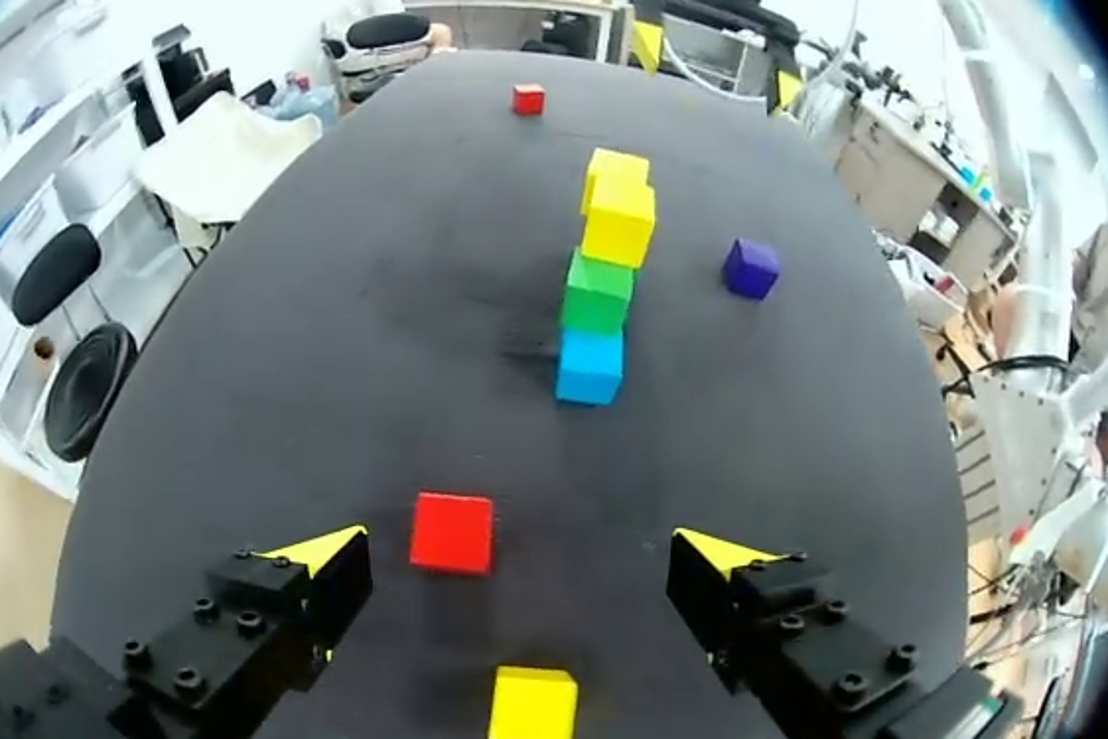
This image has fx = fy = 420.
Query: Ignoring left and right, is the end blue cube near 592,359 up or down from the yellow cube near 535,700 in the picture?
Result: Up.
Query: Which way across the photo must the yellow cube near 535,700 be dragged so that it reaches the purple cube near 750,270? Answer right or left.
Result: Right.
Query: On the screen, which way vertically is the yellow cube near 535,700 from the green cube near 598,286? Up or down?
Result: Down.
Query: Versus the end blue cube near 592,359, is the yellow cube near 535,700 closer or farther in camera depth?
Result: Closer.
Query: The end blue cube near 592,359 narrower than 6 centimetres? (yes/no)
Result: Yes.
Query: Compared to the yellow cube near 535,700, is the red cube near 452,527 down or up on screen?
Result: Up.
